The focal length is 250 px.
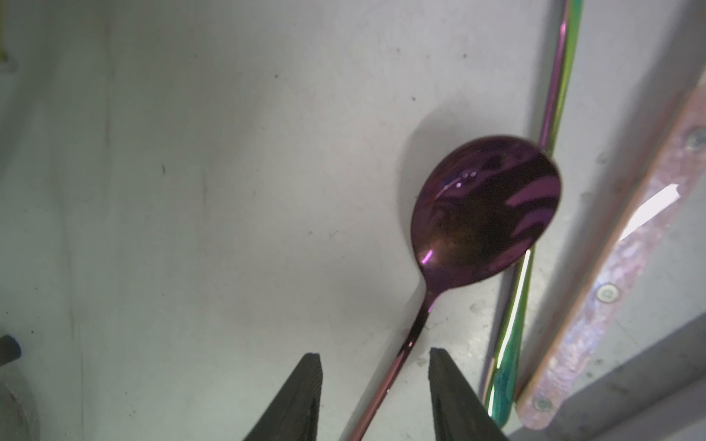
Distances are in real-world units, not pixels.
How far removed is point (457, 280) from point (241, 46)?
4.19 inches

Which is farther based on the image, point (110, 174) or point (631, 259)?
point (110, 174)

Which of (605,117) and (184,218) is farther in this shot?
(184,218)

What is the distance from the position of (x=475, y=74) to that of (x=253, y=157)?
0.081 meters

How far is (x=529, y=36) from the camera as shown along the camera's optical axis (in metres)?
0.070

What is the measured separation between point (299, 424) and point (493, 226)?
0.252 ft

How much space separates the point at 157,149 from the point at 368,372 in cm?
12.6

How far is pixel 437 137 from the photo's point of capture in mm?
81

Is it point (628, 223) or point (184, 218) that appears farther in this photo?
point (184, 218)

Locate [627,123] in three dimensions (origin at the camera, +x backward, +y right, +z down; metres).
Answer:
(-0.071, 0.077, -0.026)

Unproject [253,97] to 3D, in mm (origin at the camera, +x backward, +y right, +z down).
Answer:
(-90, -38, -42)

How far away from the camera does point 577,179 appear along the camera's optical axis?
0.076m

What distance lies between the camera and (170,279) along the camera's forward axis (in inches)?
4.63

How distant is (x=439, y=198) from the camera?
0.253ft

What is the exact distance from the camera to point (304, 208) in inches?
3.79

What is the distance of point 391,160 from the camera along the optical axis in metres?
0.086

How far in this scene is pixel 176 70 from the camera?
3.67 inches

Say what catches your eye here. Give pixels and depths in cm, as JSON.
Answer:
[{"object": "pinkish handle", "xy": [611, 267], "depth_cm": 8.0}, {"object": "dark purple spoon", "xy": [486, 214], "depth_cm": 7.4}]
